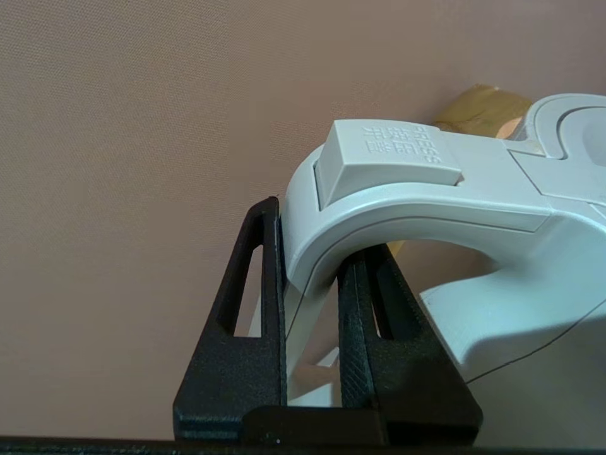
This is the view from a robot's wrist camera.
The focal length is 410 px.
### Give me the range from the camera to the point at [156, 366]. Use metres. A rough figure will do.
0.40 m, roughly.

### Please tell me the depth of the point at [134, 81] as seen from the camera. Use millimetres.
258 mm or so.

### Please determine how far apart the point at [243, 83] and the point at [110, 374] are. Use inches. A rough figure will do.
It's about 12 in.

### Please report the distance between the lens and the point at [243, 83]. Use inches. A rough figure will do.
About 11 in.

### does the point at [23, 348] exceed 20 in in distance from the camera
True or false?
False

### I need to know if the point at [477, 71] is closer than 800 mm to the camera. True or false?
True

